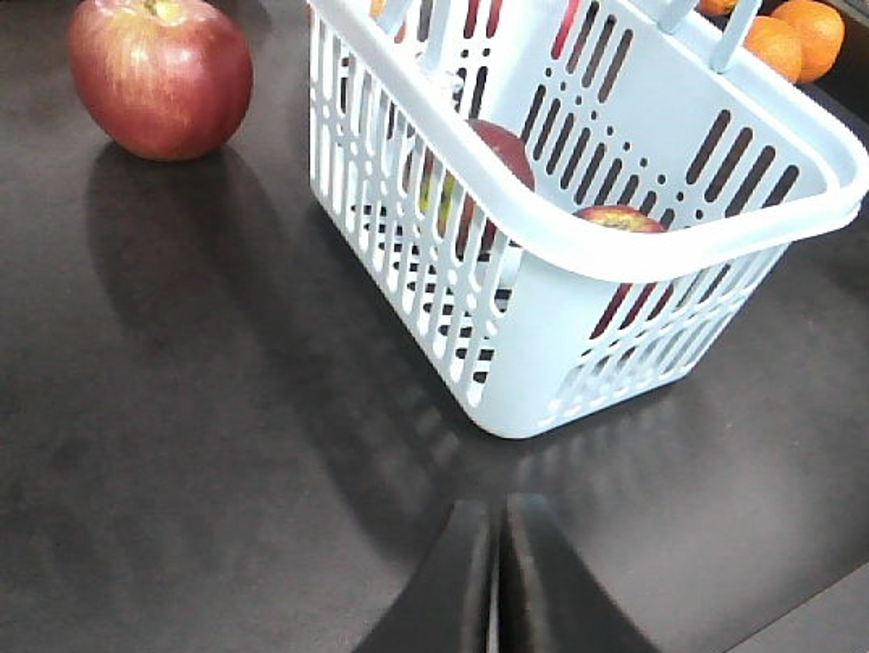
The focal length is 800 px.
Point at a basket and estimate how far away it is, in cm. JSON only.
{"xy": [551, 315], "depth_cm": 31.6}
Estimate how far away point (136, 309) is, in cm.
39.4
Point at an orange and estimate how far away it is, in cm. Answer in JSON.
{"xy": [824, 36], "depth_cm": 73.0}
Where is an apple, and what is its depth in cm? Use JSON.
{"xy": [159, 65], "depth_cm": 42.2}
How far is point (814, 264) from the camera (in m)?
0.58
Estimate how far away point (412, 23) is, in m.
0.45
